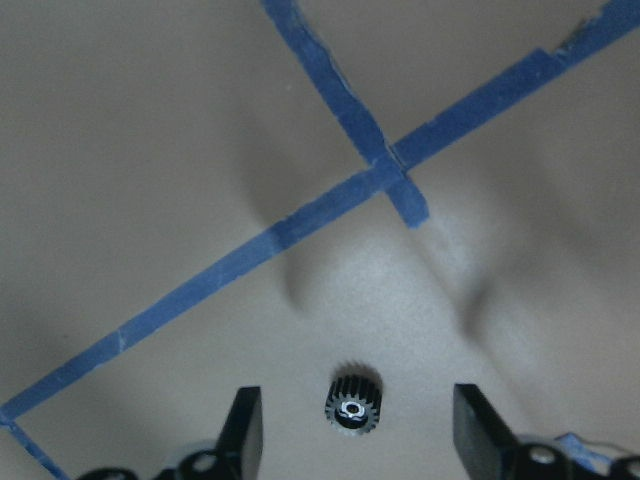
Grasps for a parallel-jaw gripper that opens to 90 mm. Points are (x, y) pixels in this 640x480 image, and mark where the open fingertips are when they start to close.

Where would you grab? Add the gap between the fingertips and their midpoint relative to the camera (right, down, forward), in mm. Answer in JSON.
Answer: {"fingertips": [[301, 386], [407, 413]], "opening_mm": 44, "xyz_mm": [13, 64, 188]}

